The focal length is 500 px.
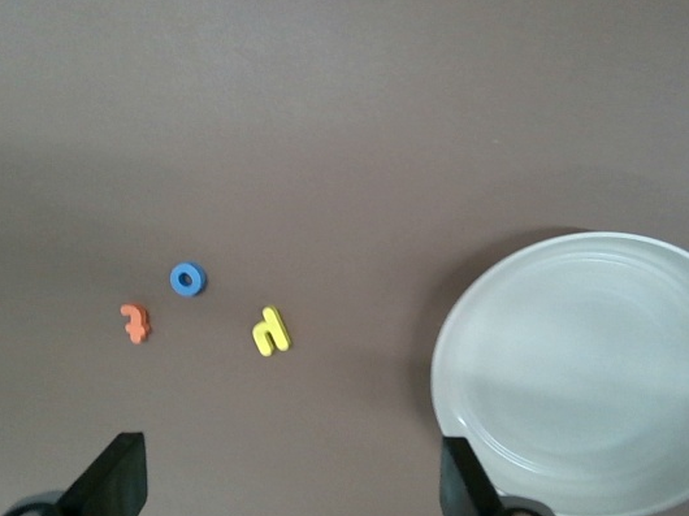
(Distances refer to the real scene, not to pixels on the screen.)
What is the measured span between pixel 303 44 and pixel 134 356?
0.274 meters

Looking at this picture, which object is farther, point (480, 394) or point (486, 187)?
point (480, 394)

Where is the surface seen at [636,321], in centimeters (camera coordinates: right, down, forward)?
(18.9, 4.2, 32.9)

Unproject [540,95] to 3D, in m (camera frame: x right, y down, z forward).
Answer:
(0.122, -0.102, 0.318)

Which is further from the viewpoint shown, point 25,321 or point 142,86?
point 25,321

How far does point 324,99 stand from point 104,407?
1.024ft

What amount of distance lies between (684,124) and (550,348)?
0.161 m

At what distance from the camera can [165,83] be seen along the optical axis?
35.5cm

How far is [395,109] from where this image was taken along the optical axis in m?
0.333

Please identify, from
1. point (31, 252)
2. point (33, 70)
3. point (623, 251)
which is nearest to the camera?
point (623, 251)

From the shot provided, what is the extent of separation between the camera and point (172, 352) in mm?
398

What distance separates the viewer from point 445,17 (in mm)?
318

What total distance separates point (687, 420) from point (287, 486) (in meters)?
0.292

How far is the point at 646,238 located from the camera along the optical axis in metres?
0.299

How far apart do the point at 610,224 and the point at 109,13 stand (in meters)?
0.371

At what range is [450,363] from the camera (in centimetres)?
34.7

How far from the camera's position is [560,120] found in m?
0.318

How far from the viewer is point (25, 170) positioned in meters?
0.387

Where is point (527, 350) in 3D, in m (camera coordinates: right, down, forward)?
(0.124, 0.063, 0.344)

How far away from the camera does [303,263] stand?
36.5cm

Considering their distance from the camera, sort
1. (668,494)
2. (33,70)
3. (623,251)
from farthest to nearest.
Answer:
(33,70) > (668,494) > (623,251)

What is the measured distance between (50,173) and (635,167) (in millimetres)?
416

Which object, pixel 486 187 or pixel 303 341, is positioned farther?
pixel 303 341
